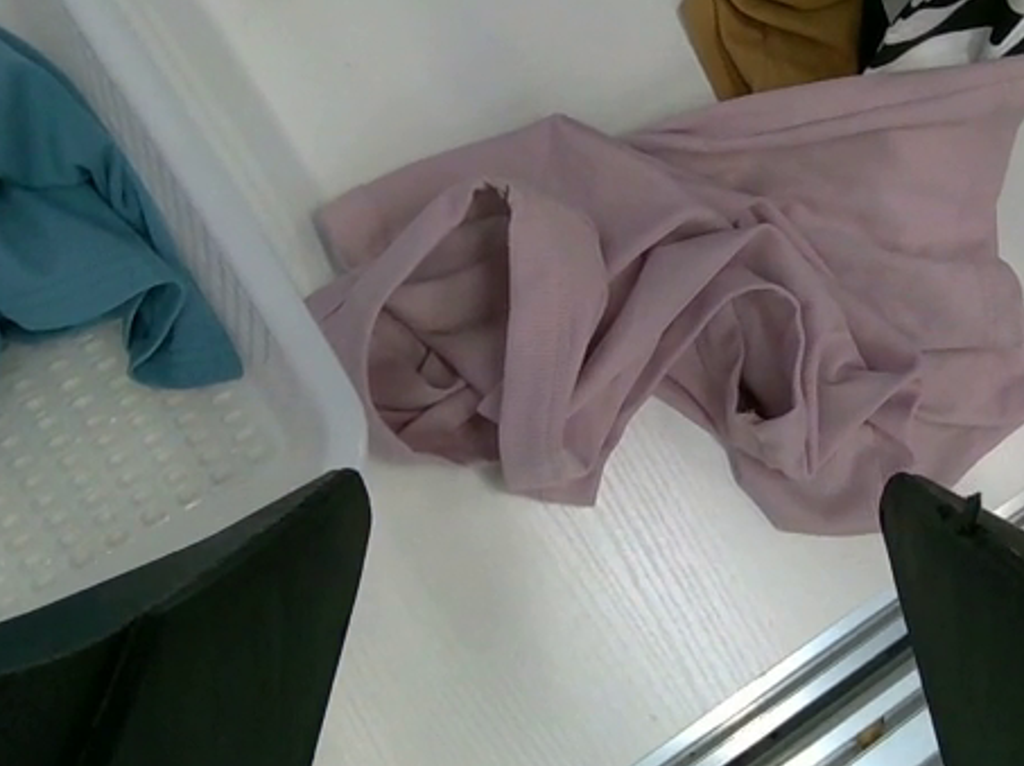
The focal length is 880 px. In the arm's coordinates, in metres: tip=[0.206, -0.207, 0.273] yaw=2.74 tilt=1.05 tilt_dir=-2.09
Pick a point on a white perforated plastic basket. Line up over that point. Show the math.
White perforated plastic basket: at (93, 473)
Spot straight below the gripper: (517, 517)
Gap right in the image ≈ -0.180 m
Gap up in the image ≈ 0.015 m
Image right, in the arm's axes = (cos(yaw), sin(yaw)) = (cos(2.74), sin(2.74)) = (-0.920, 0.391)
Image up, in the arm's axes = (-sin(yaw), cos(yaw)) = (-0.391, -0.920)
Move = gap right · image right + gap up · image up = -0.180 · (-0.920, 0.391) + 0.015 · (-0.391, -0.920) = (0.160, -0.084) m
New position = tip + move = (0.206, -0.207) + (0.160, -0.084) = (0.366, -0.291) m
Length of the move = √(0.160² + (-0.084)²) = 0.181 m
Lined up before moving (within 0.02 m)? 0.181 ≥ 0.02, so no
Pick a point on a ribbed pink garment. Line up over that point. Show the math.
Ribbed pink garment: at (771, 263)
Spot straight below the gripper: (517, 517)
Gap right in the image ≈ 0.104 m
Gap up in the image ≈ 0.113 m
Image right, in the arm's axes = (cos(yaw), sin(yaw)) = (cos(2.74), sin(2.74)) = (-0.920, 0.391)
Image up, in the arm's axes = (-sin(yaw), cos(yaw)) = (-0.391, -0.920)
Move = gap right · image right + gap up · image up = 0.104 · (-0.920, 0.391) + 0.113 · (-0.391, -0.920) = (-0.140, -0.063) m
New position = tip + move = (0.206, -0.207) + (-0.140, -0.063) = (0.066, -0.270) m
Length of the move = √((-0.140)² + (-0.063)²) = 0.154 m
Lined up before moving (within 0.02 m)? 0.154 ≥ 0.02, so no
